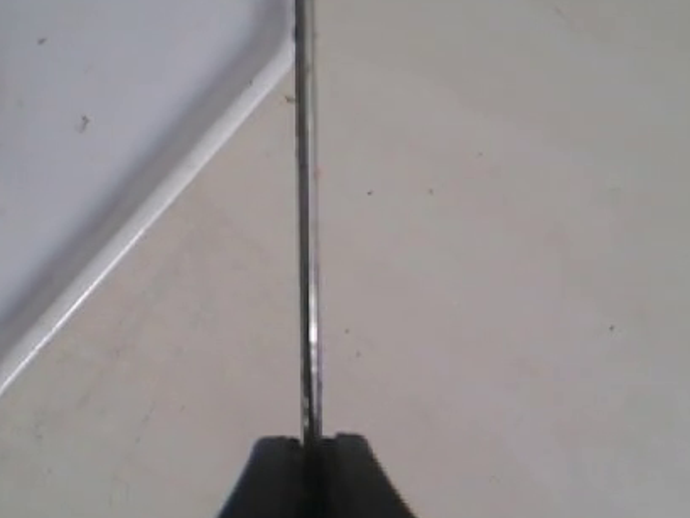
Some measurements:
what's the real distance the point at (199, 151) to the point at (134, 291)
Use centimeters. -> 5.0 cm
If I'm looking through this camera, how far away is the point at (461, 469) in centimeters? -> 26.2 cm
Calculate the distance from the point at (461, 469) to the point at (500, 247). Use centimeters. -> 7.3 cm
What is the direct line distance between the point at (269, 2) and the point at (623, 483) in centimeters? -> 19.5 cm
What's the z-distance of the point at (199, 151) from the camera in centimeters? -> 26.9 cm
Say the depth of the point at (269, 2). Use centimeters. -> 28.7 cm
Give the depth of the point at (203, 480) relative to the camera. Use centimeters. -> 25.5 cm
